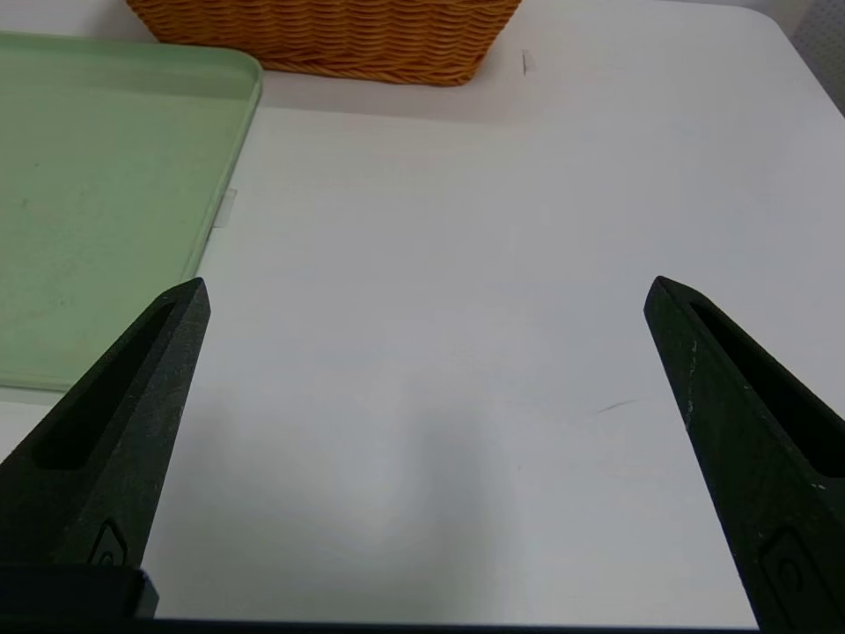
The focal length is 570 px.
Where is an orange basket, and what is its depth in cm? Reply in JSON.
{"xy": [385, 40], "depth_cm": 36.7}
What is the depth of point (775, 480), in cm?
8.2
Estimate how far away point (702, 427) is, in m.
0.105
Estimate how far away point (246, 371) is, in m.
0.252
